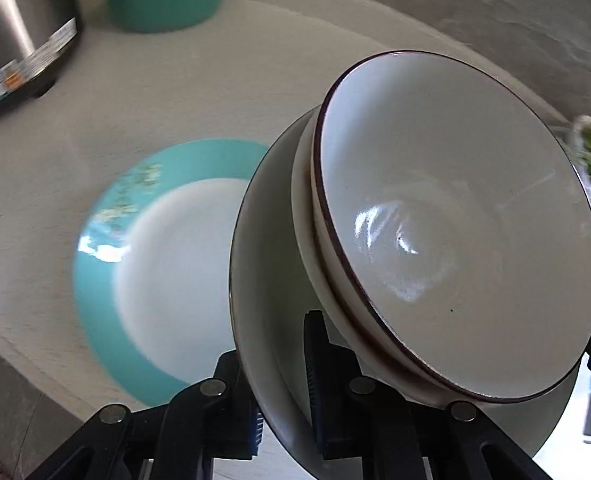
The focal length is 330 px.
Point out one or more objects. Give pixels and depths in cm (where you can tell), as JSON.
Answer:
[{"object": "white plate", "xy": [270, 302]}, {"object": "white counter", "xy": [201, 73], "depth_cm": 34.1}]

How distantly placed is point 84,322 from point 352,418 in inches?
8.65

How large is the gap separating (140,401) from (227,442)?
172 mm

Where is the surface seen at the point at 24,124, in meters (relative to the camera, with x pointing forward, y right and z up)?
(0.264, -0.308, 0.133)

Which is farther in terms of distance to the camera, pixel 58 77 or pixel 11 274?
pixel 58 77

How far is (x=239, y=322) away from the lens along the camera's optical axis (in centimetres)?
8.6

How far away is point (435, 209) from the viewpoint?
0.436 feet

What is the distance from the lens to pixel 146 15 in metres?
0.327

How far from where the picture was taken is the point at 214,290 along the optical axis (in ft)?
0.788

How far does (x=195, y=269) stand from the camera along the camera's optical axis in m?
0.244

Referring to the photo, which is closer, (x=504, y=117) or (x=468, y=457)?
(x=468, y=457)

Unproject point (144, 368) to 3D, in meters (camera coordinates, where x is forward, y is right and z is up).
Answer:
(0.205, -0.108, -0.091)

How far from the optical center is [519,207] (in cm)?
12.3

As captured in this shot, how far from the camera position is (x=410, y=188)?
13.2 cm

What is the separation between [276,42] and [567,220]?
412mm

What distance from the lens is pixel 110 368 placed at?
0.197m

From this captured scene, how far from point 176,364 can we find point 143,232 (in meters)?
0.108

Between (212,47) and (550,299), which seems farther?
(212,47)
